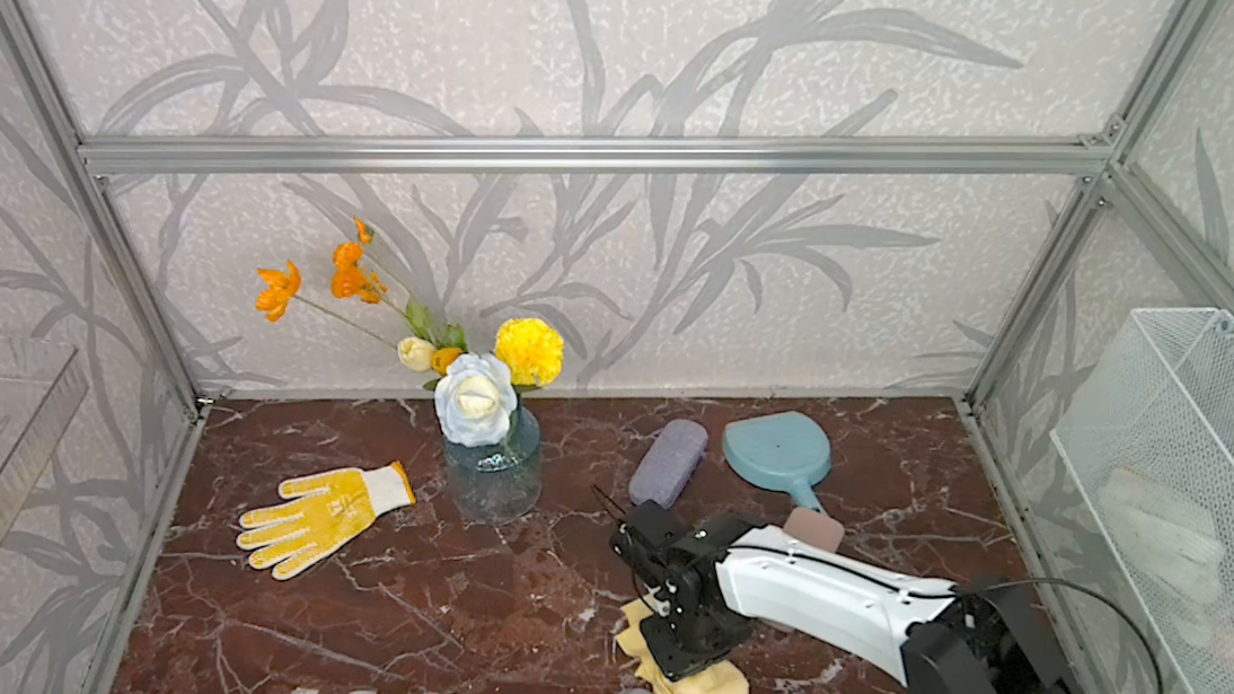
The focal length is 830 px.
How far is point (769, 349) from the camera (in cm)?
122.4
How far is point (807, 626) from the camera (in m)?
0.612
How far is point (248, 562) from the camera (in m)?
1.050
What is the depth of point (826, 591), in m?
0.590
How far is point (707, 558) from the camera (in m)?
0.664
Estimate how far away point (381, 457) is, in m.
1.160
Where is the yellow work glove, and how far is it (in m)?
(317, 512), 1.095 m
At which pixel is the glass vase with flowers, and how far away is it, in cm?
(488, 428), 78.0 cm
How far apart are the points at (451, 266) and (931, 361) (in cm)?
71.9
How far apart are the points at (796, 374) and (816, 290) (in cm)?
15.6
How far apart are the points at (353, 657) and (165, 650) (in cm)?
22.4
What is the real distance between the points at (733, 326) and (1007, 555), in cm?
46.9
